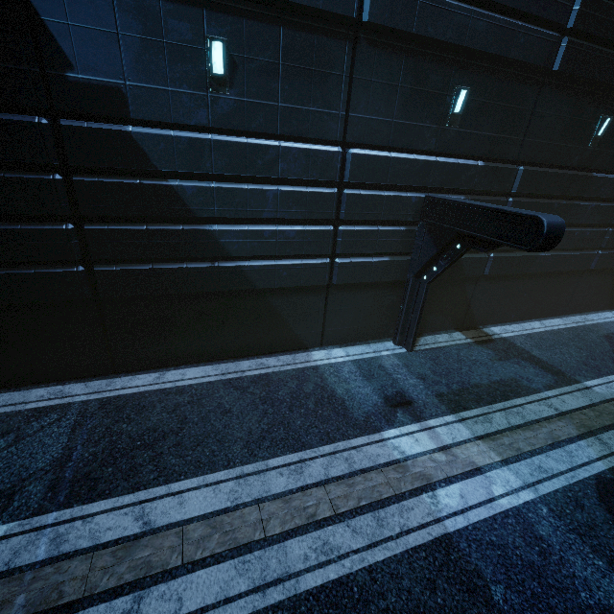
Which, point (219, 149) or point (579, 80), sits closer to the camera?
point (219, 149)

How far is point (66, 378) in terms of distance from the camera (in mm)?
7887

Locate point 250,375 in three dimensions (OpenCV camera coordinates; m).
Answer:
(-1.58, 1.93, 8.66)

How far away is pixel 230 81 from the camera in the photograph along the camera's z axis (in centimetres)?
639

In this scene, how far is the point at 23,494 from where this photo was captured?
532cm

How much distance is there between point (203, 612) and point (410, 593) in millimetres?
2907

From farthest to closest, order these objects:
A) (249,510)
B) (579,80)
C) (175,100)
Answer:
(579,80) → (175,100) → (249,510)

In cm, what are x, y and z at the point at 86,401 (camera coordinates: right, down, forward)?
(-527, 226, 734)

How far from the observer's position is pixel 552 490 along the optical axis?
20.1ft

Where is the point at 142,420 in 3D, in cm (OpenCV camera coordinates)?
(-372, 257, 695)

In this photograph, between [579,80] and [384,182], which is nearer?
[384,182]

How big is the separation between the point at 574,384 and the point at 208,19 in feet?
43.5

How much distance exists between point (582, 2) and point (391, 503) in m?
13.0

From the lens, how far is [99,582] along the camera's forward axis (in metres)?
4.30

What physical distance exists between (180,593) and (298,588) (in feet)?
5.41

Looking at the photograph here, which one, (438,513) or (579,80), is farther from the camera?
(579,80)

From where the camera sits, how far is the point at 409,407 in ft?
26.2

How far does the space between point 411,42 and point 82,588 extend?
1188 centimetres

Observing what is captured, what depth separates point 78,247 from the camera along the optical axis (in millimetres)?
6621

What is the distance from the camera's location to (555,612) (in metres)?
4.39

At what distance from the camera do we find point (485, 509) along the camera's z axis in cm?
567

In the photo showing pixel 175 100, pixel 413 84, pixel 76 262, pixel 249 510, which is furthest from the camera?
pixel 413 84

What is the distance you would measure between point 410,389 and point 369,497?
3629 millimetres
